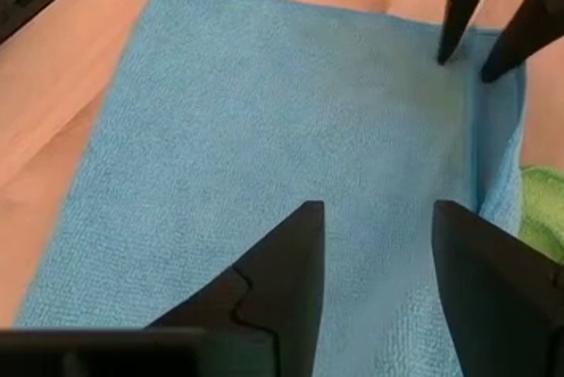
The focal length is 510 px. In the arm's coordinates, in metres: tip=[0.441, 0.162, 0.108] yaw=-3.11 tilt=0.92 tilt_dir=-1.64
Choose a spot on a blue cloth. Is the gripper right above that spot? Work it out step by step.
Blue cloth: pixel (286, 104)
Where the gripper would land: (325, 328)
Error right in the image ~ -0.022 m
Error up in the image ~ 0.105 m
Image right, in the arm's axes = (cos(yaw), sin(yaw)) = (cos(-3.11), sin(-3.11)) = (-1.000, -0.032)
Image up, in the arm's axes = (-sin(yaw), cos(yaw)) = (0.032, -1.000)
Move = error right * image right + error up * image up = -0.022 * (-1.000, -0.032) + 0.105 * (0.032, -1.000) = (0.025, -0.104) m
New position = tip + move = (0.441, 0.162) + (0.025, -0.104) = (0.466, 0.058) m
Length of the move = sqrt(0.025**2 + (-0.104)**2) = 0.107 m
Lined up (within 0.02 m)? 0.107 >= 0.02, so no
